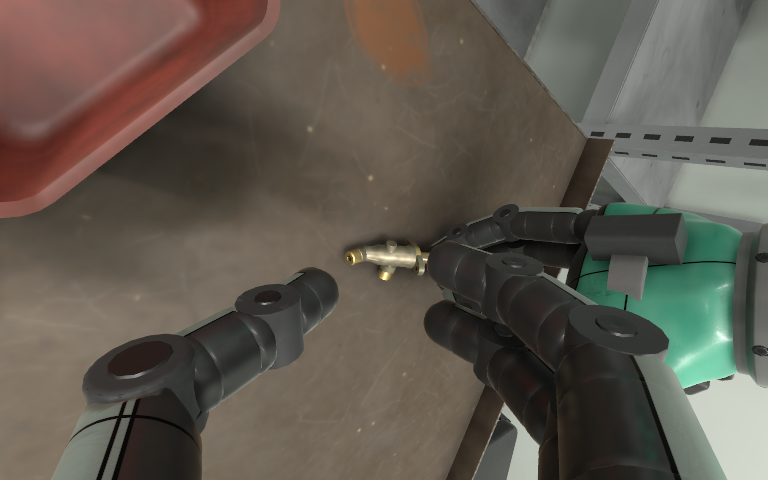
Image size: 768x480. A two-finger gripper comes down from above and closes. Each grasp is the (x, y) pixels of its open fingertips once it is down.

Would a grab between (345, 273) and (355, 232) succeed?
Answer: Yes

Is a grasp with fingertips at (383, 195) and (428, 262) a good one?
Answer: No

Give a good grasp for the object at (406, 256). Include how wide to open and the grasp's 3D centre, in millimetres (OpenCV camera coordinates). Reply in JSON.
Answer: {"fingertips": [[365, 213], [412, 280]], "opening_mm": 68, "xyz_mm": [5, 6, 228]}

